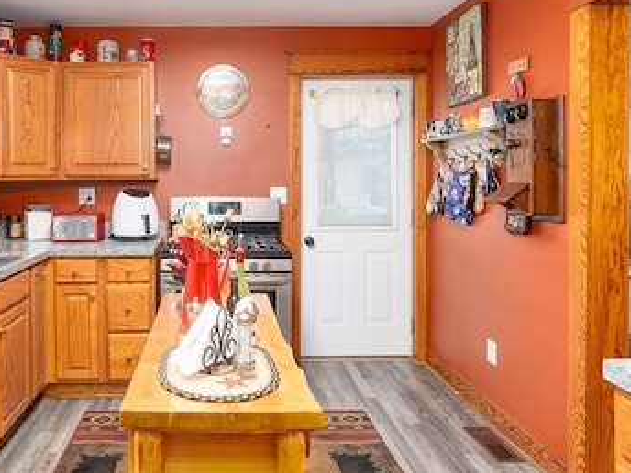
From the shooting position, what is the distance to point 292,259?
143 inches

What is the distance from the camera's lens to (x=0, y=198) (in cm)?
339

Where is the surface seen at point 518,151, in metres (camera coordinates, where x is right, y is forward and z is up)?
(0.93, 2.69, 0.42)

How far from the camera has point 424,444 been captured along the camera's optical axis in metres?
2.89

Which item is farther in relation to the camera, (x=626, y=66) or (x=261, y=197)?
(x=261, y=197)

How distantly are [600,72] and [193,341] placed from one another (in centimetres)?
197

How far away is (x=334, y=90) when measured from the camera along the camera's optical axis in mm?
3926

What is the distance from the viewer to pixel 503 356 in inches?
123

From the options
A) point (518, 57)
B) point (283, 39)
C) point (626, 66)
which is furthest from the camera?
point (283, 39)

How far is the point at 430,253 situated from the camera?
4.10 m

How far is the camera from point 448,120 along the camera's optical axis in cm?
351

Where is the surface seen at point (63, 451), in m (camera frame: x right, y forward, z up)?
(-1.25, 2.47, -1.06)

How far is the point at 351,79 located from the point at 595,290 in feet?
7.29

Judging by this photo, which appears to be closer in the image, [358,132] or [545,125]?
[545,125]

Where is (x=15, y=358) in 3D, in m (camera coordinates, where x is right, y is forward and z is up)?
(-1.54, 2.50, -0.63)

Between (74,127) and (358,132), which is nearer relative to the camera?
(74,127)

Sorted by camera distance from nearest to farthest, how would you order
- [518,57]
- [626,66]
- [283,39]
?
[626,66] → [518,57] → [283,39]

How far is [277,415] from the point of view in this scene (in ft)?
4.19

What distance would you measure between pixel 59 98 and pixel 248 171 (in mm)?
1444

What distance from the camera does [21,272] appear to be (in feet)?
8.39

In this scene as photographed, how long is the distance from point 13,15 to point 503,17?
10.1 feet

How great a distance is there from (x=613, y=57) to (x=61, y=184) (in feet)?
10.8

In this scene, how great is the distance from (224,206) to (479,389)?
195cm
